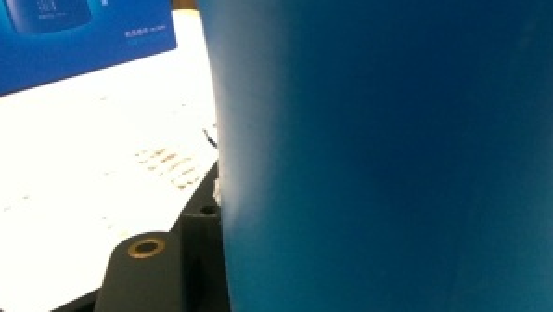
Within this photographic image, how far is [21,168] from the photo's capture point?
275 mm

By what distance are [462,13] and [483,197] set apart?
21 millimetres

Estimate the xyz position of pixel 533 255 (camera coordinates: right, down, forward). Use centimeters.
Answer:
(3.3, 1.3, 4.8)

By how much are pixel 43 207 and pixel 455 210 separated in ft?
0.793

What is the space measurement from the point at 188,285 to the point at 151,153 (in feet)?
0.703

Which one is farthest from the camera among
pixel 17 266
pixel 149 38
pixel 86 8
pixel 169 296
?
pixel 149 38

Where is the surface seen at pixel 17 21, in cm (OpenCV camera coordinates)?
(-22.5, -11.8, 37.7)

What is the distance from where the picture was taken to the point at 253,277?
0.063 metres

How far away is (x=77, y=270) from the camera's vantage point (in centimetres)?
19.0

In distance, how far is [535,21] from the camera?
0.035 m

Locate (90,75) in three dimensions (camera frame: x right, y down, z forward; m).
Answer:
(-0.187, -0.082, 0.429)

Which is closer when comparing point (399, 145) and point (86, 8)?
point (399, 145)

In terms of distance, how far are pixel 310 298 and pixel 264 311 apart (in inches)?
0.42

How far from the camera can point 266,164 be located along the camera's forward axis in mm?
51

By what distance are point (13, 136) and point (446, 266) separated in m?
0.342

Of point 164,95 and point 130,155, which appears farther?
point 164,95

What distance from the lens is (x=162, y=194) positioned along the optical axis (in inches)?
9.27

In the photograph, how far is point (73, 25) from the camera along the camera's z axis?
0.407 meters

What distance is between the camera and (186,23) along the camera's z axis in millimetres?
620

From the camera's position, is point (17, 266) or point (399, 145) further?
point (17, 266)

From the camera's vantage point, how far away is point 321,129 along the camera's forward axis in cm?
4.4

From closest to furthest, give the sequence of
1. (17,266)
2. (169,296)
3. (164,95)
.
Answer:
(169,296) < (17,266) < (164,95)

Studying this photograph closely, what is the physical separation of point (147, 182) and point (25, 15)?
0.241m
